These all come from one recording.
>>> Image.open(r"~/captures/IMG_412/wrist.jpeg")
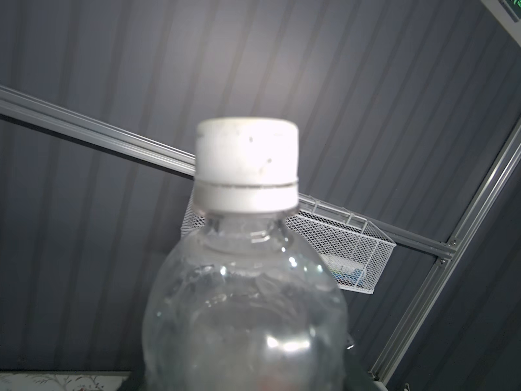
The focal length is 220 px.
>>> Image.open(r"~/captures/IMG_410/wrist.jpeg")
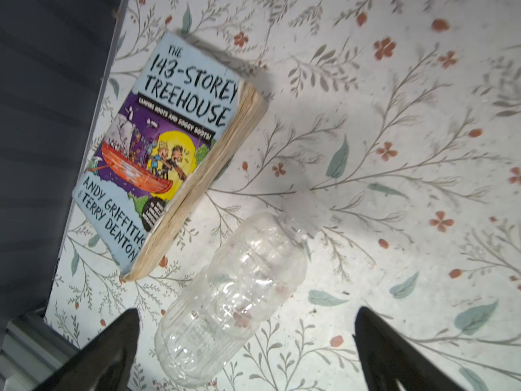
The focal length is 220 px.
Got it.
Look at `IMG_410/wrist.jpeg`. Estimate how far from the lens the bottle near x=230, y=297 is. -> about 15.1cm
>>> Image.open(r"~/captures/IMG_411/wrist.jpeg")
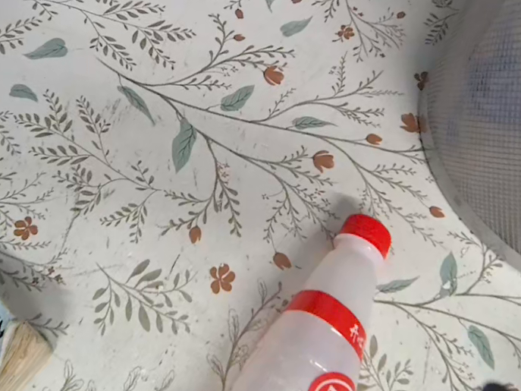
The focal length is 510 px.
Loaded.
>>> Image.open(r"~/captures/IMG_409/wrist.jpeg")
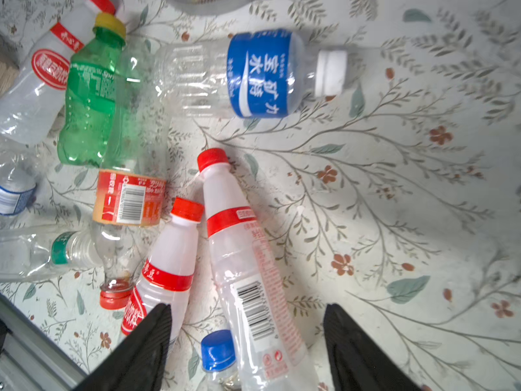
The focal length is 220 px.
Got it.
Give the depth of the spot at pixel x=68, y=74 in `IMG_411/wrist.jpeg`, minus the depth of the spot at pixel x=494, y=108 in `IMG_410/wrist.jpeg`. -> 19.4cm
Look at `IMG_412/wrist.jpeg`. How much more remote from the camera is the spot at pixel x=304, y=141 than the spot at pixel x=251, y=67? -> about 7.3cm
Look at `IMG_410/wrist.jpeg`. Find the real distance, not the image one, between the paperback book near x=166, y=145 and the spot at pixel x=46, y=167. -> about 21.9cm
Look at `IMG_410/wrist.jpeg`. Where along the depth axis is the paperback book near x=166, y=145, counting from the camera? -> about 20.0cm
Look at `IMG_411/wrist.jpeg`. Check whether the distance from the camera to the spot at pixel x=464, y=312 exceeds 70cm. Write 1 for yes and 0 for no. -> 0
